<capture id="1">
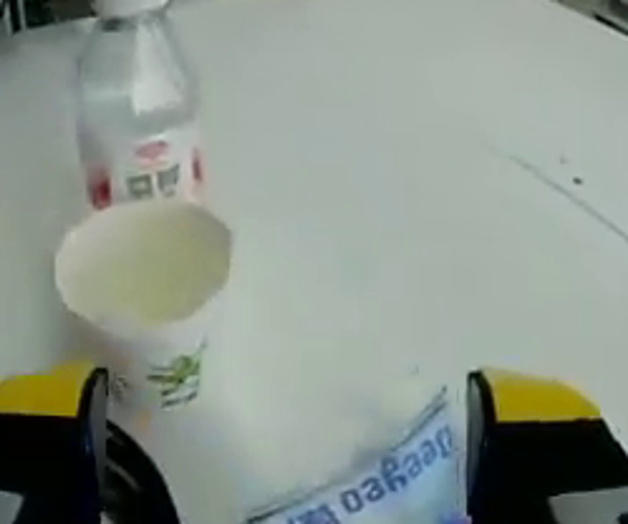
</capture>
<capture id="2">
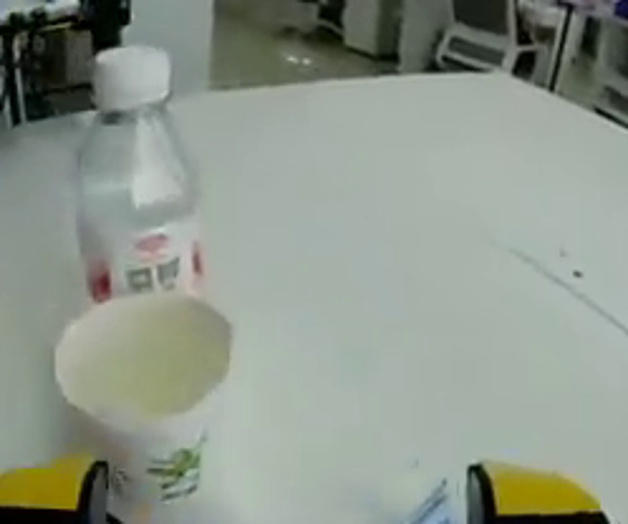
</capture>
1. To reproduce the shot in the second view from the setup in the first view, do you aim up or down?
up
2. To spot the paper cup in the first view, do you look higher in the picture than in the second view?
yes
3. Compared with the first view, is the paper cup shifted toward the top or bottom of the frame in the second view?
bottom
